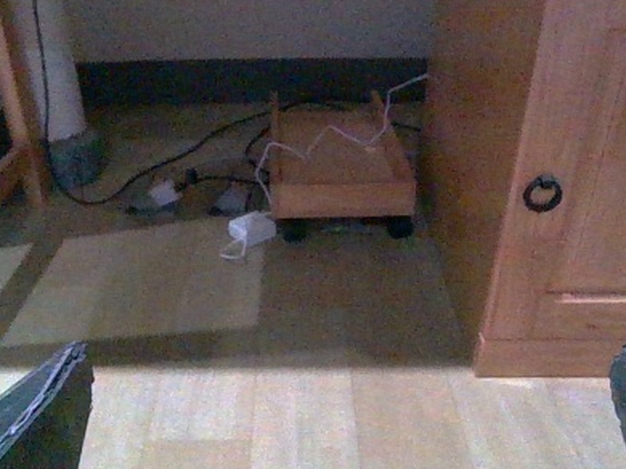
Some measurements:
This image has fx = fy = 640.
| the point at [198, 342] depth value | 919 mm |
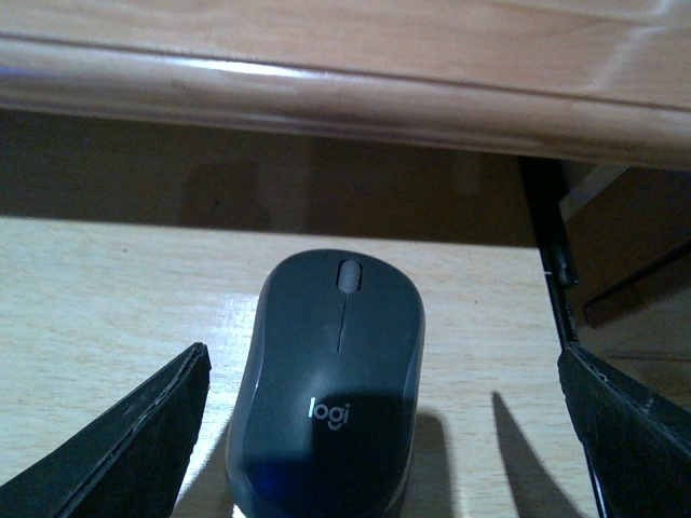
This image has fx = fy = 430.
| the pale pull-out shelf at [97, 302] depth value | 159 mm |
